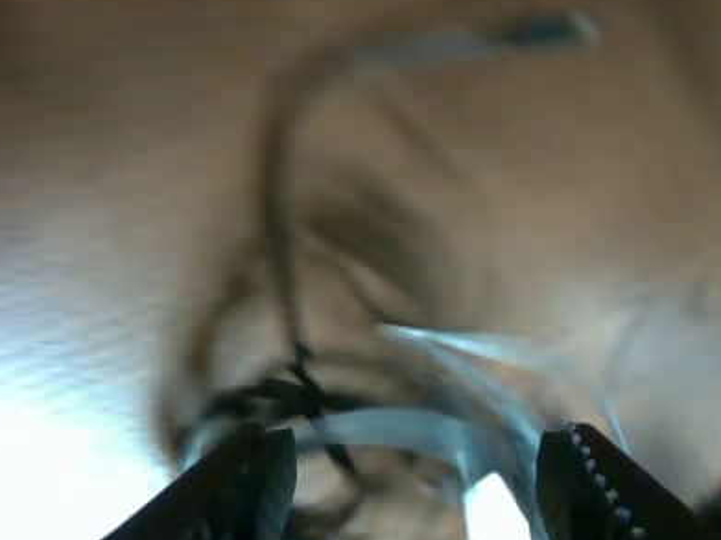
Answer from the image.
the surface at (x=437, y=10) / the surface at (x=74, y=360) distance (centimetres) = 16.2
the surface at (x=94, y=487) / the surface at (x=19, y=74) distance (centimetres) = 11.2
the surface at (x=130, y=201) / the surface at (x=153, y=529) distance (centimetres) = 12.0
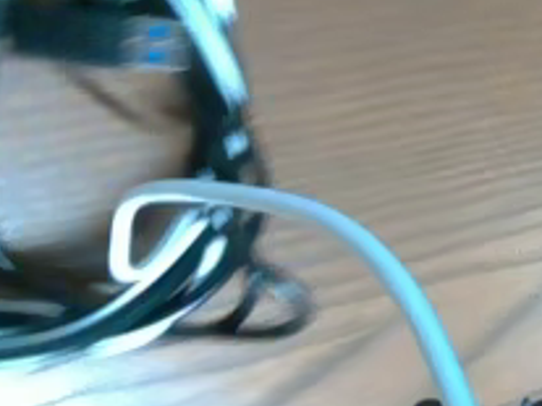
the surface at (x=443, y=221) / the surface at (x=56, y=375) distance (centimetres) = 13.9
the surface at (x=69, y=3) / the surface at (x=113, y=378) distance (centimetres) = 11.0
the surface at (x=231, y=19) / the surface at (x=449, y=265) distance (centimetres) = 13.0
